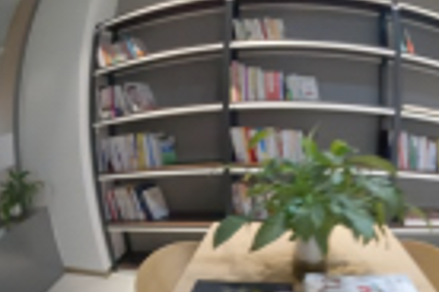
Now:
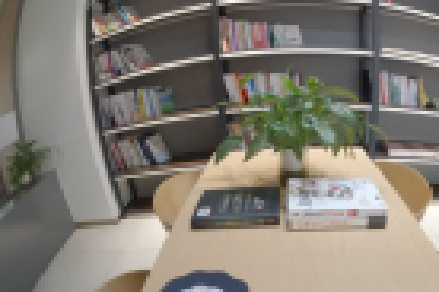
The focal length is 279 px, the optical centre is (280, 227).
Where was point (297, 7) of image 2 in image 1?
[314, 57]
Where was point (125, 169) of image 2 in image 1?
[120, 220]
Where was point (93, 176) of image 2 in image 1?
[86, 222]
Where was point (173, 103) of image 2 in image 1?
[175, 153]
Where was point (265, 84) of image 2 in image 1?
[276, 142]
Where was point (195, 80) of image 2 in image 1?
[201, 131]
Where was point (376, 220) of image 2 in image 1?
out of view
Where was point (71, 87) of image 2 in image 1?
[70, 120]
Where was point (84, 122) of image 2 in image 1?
[79, 162]
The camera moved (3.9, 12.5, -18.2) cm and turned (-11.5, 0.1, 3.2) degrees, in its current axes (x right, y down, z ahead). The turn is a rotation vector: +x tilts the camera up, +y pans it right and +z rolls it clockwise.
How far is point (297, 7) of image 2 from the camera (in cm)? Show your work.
Match in image 1: (314, 57)
Lens distortion: too large to triangulate
Estimated depth ≈ 164.8 cm
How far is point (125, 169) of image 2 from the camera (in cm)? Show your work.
Match in image 1: (120, 220)
Lens distortion: too large to triangulate
Estimated depth ≈ 219.6 cm
